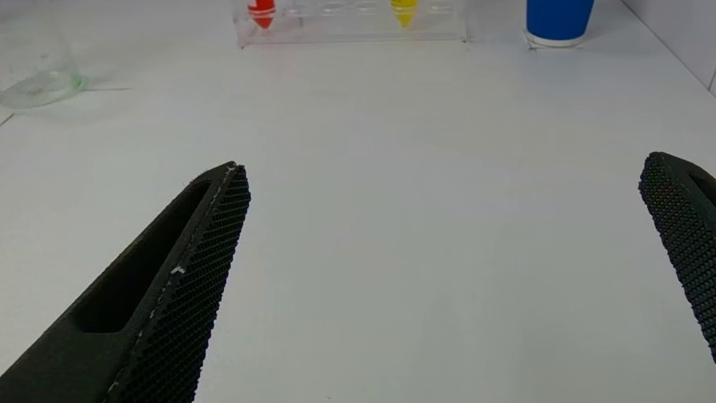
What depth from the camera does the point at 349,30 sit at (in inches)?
21.36

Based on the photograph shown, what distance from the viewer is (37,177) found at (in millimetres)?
382

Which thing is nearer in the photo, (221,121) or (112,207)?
(112,207)

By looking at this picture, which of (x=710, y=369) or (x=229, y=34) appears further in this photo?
(x=229, y=34)

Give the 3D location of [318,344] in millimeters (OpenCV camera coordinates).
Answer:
(-18, 68, 252)

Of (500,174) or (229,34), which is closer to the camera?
(500,174)

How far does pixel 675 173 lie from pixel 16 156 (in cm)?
44.0

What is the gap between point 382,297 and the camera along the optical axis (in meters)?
0.271

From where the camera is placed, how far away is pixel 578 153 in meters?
0.355

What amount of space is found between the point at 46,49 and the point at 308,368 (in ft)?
1.231

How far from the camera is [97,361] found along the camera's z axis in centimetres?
7.6

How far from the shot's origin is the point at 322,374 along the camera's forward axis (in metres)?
0.239

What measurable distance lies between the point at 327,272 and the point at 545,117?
0.219 m

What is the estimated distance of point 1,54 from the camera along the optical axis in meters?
0.436

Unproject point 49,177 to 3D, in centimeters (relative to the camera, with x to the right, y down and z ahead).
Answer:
(-21.3, -1.7, 38.1)

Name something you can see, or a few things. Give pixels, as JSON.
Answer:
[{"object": "glass beaker", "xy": [8, 33]}]

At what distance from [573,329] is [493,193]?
0.356 feet

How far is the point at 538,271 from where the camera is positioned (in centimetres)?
27.5
